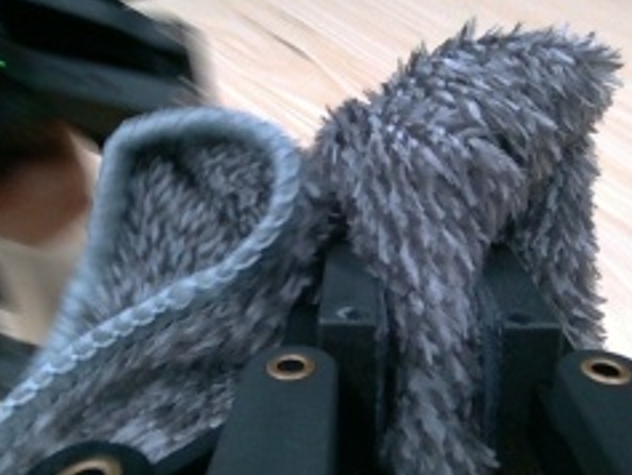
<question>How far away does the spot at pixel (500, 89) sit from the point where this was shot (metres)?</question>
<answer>0.086m</answer>
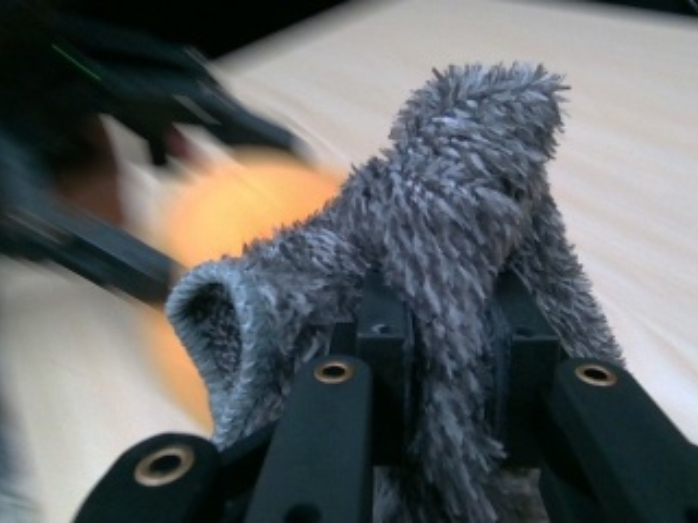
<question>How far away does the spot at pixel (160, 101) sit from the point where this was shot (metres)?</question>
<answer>0.195m</answer>
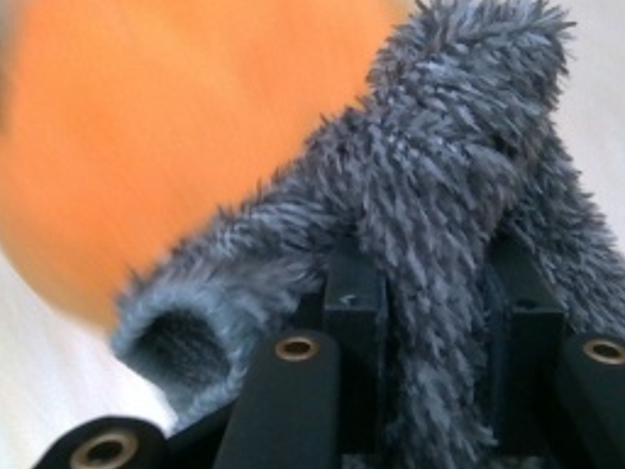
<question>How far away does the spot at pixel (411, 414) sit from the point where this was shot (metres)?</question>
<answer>0.076m</answer>
